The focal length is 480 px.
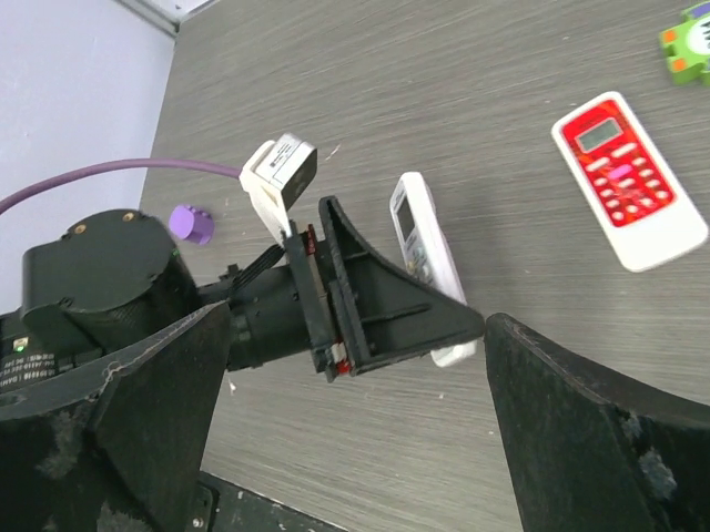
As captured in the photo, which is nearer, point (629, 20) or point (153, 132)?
point (629, 20)

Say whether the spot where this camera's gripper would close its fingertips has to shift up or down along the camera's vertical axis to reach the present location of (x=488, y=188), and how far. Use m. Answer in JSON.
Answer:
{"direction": "up", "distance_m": 0.084}

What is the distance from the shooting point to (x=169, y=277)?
0.22m

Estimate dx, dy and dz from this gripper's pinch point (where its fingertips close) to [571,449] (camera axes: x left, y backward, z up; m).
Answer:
(-0.040, 0.062, -0.017)

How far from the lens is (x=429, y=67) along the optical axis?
0.48 m

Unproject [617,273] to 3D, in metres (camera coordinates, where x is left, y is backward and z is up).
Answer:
(-0.186, -0.334, -0.005)

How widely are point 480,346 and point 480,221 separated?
106 millimetres

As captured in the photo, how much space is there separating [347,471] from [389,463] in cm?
4.6

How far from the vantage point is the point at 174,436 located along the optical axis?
11.0cm

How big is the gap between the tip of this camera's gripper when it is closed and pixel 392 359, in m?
0.12

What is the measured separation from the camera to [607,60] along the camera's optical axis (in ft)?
1.22

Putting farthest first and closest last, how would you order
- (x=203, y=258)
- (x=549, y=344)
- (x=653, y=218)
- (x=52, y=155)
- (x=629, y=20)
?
1. (x=52, y=155)
2. (x=203, y=258)
3. (x=629, y=20)
4. (x=653, y=218)
5. (x=549, y=344)

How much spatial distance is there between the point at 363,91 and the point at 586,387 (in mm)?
498

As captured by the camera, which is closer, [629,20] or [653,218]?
[653,218]

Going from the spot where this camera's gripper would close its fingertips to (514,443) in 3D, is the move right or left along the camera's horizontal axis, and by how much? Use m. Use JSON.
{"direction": "right", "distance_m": 0.040}

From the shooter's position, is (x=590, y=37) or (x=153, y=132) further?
(x=153, y=132)

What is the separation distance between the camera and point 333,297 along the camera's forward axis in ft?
0.87

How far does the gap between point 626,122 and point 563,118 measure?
47 millimetres

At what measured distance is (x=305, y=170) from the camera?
0.32 meters

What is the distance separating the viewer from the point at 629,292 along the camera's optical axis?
326mm

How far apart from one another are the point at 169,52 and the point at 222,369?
3.129 feet

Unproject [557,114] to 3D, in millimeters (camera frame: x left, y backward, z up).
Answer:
(-166, -388, 124)

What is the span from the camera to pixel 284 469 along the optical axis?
0.48m

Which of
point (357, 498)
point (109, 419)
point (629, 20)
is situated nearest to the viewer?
point (109, 419)

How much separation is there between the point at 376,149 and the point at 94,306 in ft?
1.17

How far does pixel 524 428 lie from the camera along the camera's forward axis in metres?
0.11

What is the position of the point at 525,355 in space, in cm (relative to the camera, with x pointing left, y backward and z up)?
(-4.0, -11.3, -2.1)
